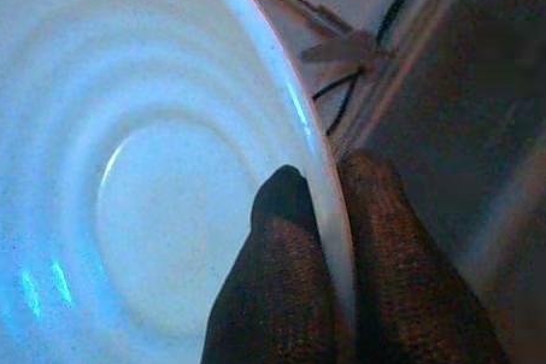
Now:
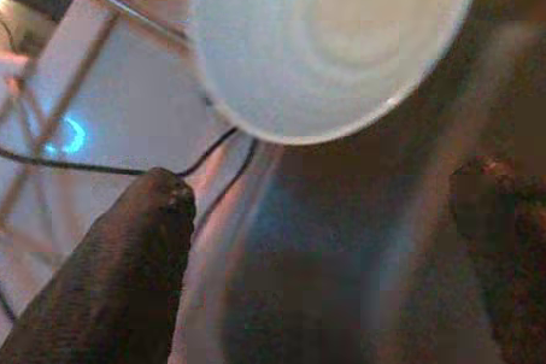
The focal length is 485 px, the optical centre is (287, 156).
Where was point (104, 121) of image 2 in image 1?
hidden
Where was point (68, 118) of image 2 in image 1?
hidden
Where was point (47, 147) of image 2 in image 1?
hidden
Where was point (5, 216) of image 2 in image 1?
hidden
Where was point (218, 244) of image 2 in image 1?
hidden
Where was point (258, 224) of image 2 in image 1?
hidden
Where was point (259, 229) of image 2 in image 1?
hidden
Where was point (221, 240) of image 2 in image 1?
hidden
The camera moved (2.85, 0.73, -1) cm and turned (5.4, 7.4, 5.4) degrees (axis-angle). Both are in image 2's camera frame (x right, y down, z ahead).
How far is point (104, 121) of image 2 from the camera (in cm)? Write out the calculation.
Same point in image 1: hidden, so can't triangulate
Estimated depth: about 51.9 cm
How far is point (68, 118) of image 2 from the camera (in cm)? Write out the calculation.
Same point in image 1: hidden, so can't triangulate
Estimated depth: about 50.9 cm
